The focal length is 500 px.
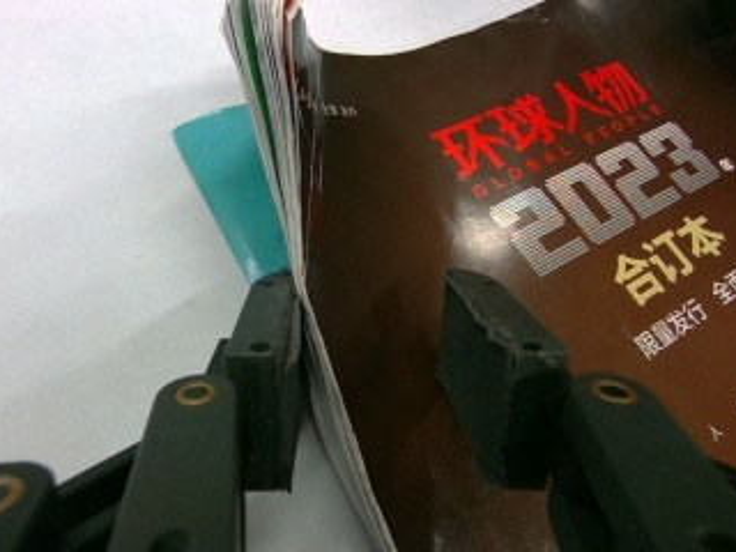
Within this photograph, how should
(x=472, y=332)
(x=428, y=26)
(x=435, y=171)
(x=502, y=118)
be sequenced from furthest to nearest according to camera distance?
(x=428, y=26) → (x=502, y=118) → (x=435, y=171) → (x=472, y=332)

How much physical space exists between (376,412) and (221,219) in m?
0.059

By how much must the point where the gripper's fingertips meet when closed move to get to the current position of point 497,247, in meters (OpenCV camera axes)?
(0.029, -0.014, 0.005)

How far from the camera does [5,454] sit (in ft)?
0.302

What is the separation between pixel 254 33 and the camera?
0.086 metres

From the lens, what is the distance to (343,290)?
0.103 m

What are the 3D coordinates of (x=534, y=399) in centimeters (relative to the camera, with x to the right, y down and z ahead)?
(2.3, 1.7, 7.1)

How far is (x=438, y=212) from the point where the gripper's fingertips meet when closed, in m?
0.027

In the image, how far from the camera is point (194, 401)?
0.063 m

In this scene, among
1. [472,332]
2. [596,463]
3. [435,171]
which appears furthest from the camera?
[435,171]

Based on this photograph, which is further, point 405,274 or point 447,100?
point 447,100

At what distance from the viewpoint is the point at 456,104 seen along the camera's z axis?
142 millimetres

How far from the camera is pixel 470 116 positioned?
143mm

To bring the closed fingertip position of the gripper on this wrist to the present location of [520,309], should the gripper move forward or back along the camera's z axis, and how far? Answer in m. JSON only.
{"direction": "back", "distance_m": 0.031}

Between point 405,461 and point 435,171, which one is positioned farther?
point 435,171

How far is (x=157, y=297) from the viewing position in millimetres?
112

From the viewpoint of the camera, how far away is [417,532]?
0.285ft

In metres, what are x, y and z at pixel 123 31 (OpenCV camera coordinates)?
(-0.073, -0.073, 0.143)

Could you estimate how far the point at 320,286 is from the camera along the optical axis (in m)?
0.102

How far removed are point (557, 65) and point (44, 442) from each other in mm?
177

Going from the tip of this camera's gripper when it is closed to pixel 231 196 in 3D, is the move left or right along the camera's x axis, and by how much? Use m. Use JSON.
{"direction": "left", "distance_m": 0.035}

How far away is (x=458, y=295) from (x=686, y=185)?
111mm

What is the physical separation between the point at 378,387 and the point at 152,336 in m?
0.052

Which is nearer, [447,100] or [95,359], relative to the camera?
[95,359]

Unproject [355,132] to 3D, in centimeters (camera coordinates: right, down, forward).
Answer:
(-0.3, -3.6, 12.4)

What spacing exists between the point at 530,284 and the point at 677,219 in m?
0.067

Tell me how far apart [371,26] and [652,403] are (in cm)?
14.7
